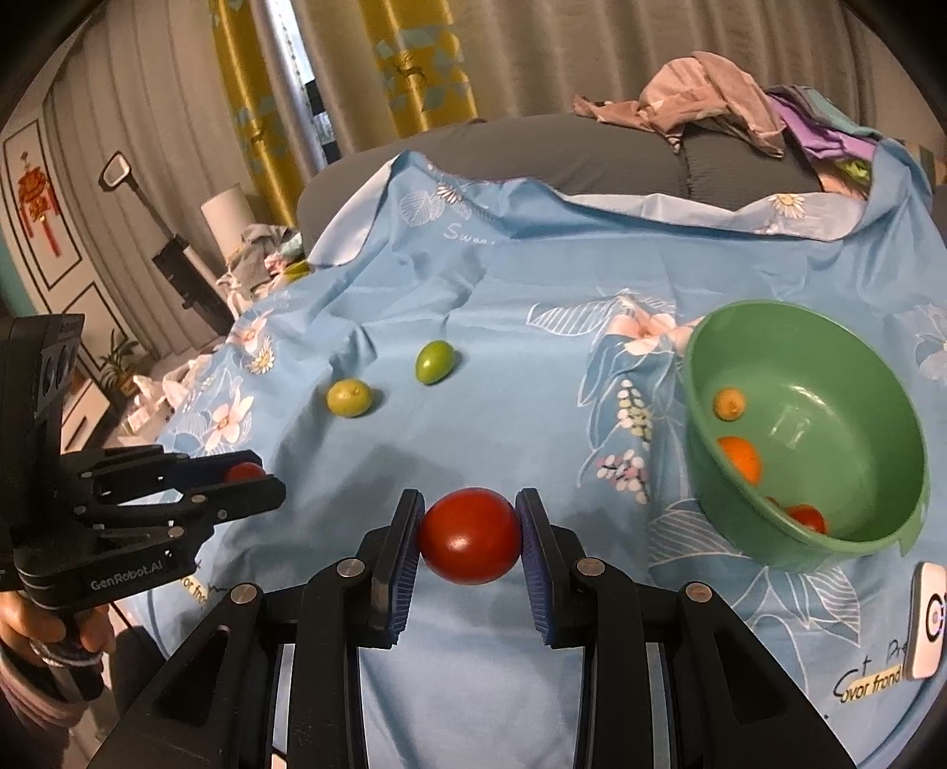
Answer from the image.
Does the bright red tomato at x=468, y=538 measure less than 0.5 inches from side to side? No.
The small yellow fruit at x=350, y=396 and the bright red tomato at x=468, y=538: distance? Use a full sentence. The segment joining the small yellow fruit at x=350, y=396 and the bright red tomato at x=468, y=538 has a length of 9.8 inches.
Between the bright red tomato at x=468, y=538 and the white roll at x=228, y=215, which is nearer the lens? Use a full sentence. In the comparison between the white roll at x=228, y=215 and the bright red tomato at x=468, y=538, the closer to the camera is the bright red tomato.
